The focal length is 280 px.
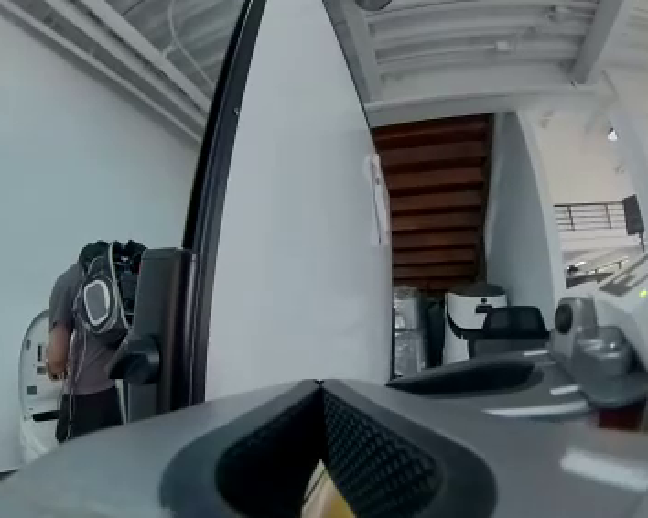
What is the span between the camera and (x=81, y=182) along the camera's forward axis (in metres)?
1.11

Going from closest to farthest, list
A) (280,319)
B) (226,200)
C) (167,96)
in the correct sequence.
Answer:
(226,200), (280,319), (167,96)

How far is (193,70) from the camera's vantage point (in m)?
1.44

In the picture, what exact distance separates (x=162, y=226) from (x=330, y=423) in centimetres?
192.2

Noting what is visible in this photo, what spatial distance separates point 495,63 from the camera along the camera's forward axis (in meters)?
1.38

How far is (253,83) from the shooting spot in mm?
199

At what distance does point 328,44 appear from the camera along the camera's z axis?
42.5 cm

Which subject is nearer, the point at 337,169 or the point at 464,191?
the point at 337,169

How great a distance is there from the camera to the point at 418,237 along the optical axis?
288.0 centimetres

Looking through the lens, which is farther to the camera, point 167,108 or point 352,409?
point 167,108

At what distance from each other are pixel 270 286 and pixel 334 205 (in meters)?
0.23

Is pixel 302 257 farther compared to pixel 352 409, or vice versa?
pixel 302 257

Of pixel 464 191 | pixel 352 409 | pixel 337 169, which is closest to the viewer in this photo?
pixel 352 409

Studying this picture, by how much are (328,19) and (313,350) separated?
0.60 m

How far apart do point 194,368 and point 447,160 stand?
242.4 cm

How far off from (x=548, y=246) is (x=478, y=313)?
80.5cm

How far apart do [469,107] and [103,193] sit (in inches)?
90.97

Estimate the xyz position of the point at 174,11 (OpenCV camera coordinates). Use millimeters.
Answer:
(-828, -1383, 1077)

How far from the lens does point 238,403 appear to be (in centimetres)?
8.4

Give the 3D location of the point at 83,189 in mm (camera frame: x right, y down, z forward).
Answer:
(-1262, -347, 1127)

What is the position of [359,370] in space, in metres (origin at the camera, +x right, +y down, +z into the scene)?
(0.076, 0.237, 0.567)

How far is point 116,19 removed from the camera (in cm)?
85.6

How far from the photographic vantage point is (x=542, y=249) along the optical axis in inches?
56.20
